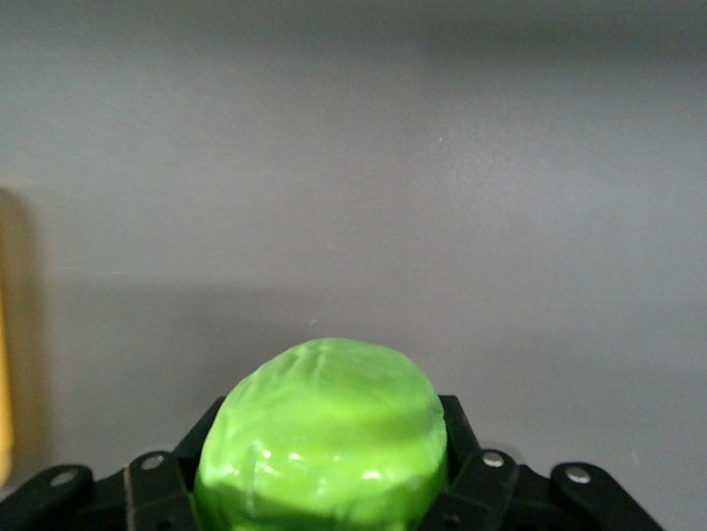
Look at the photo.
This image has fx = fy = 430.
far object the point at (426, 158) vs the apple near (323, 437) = point at (426, 158)
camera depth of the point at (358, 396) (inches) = 5.1
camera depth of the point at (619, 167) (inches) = 12.9
